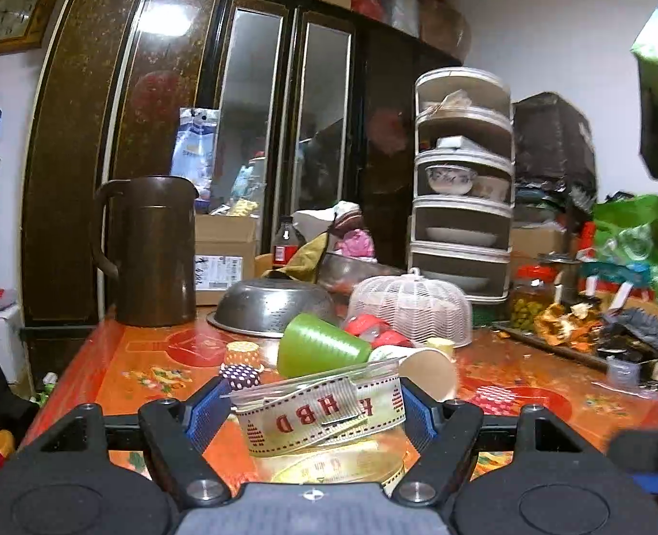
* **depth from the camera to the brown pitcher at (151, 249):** 55.4 centimeters
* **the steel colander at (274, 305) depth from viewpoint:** 58.7 centimeters
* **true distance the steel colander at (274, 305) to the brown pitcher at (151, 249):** 23.1 centimeters
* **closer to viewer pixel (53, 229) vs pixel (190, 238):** pixel (190, 238)
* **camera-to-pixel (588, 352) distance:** 48.3 centimeters
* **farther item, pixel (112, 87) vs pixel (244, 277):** pixel (112, 87)
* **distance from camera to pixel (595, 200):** 108.2 centimeters
